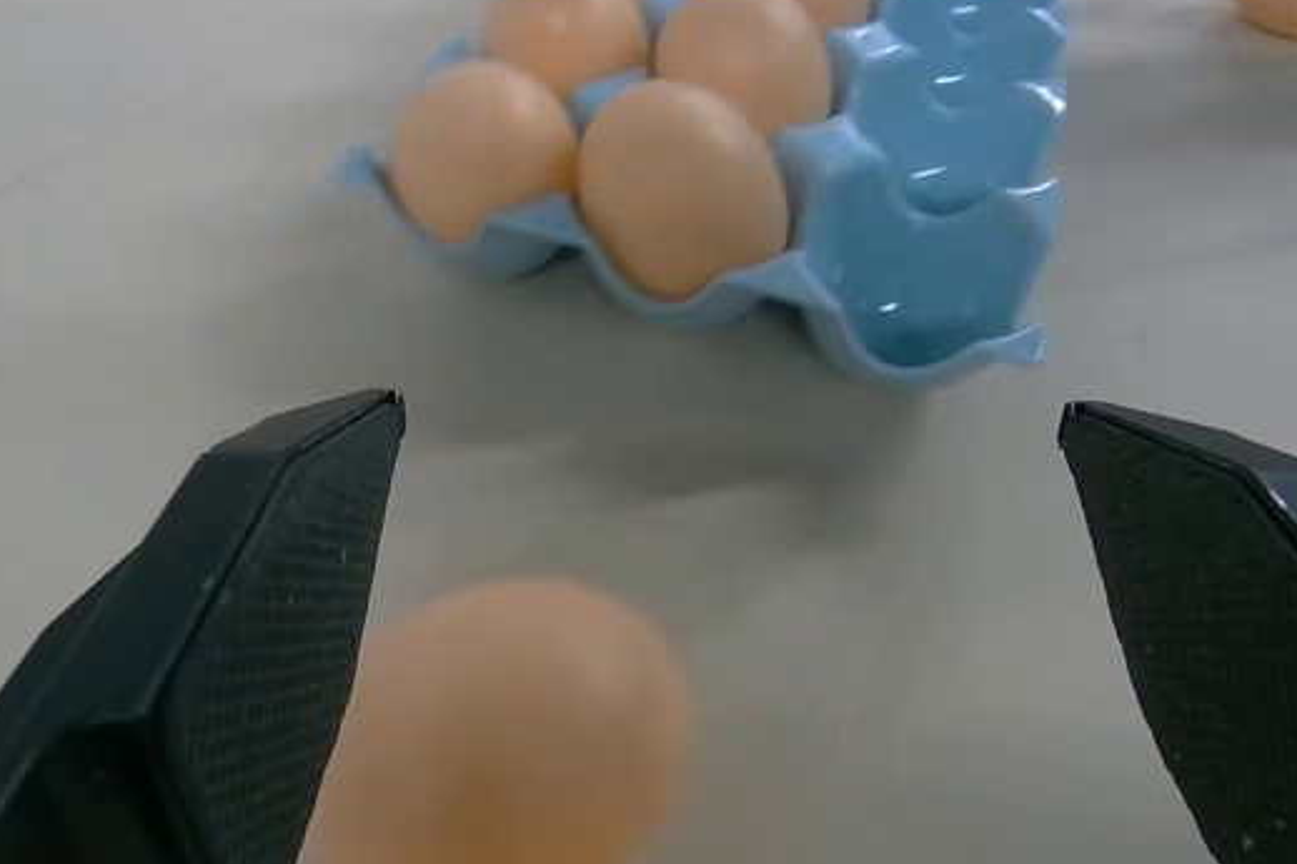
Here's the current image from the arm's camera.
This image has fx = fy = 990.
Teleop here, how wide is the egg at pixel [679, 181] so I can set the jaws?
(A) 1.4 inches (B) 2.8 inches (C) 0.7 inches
A
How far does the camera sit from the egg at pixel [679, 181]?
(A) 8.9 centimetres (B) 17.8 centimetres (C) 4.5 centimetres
B
